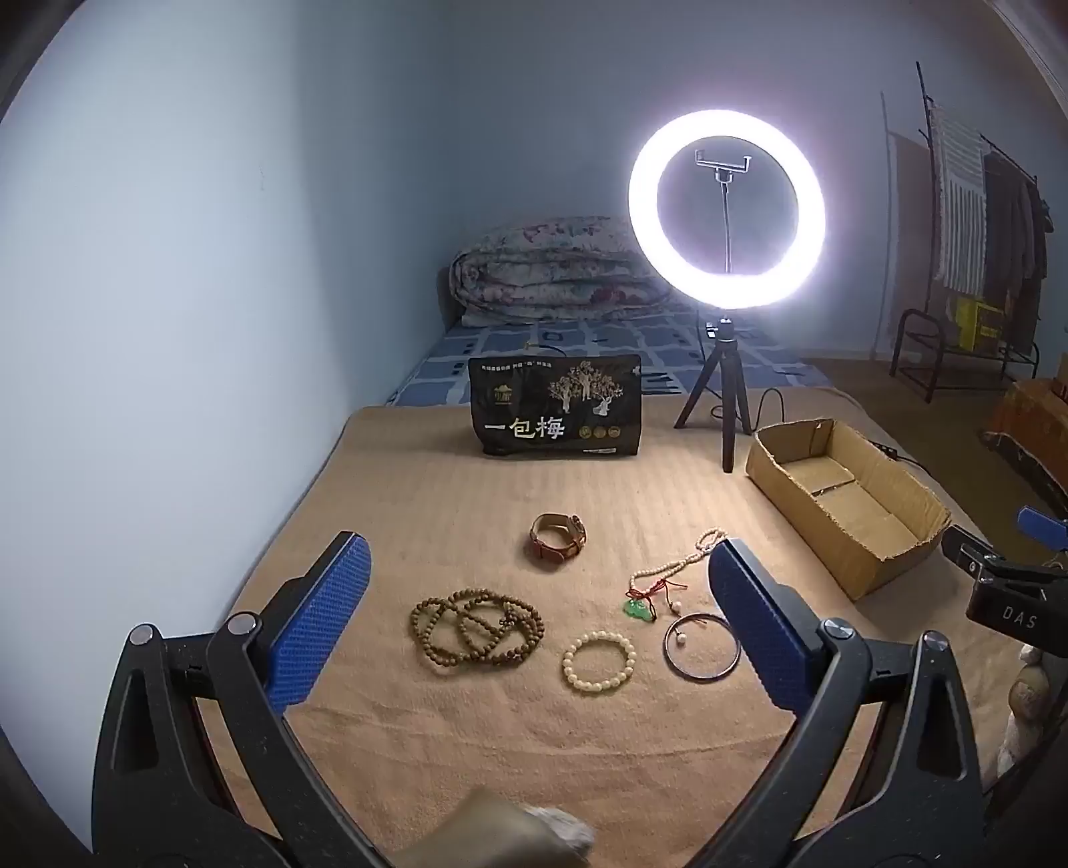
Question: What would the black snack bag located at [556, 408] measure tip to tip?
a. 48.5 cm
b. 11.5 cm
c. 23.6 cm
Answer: c

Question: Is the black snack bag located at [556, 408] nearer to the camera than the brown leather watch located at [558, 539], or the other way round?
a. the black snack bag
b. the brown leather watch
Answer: b

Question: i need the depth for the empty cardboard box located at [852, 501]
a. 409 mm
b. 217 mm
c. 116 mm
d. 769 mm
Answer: a

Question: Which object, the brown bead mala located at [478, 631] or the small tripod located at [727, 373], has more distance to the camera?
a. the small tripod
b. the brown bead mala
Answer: a

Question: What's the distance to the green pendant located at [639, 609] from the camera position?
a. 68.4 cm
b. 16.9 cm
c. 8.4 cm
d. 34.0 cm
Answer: d

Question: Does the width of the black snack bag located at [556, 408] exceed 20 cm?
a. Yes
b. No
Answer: b

